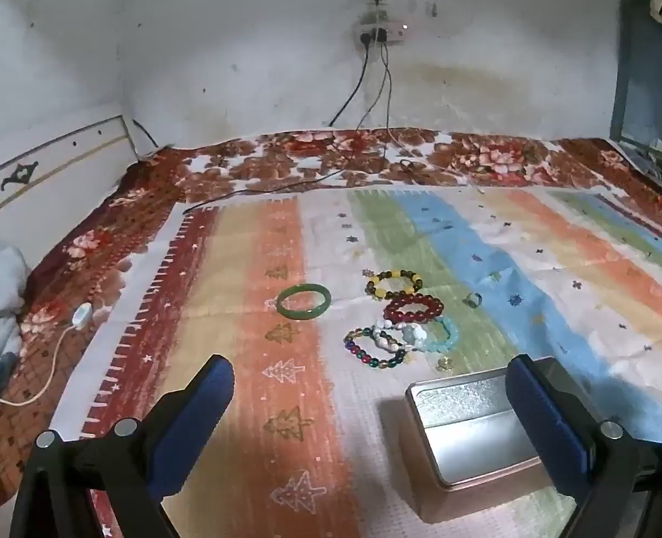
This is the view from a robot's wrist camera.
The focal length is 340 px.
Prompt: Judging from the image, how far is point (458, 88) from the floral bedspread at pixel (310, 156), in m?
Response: ~0.627 m

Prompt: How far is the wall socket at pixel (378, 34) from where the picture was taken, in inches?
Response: ~35.2 in

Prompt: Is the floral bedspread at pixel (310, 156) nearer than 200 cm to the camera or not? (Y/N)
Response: Y

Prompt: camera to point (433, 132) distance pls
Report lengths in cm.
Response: ~107.4 cm

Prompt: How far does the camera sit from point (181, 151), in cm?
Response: ~106.8 cm

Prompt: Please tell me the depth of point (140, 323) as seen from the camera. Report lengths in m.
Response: ~0.406 m

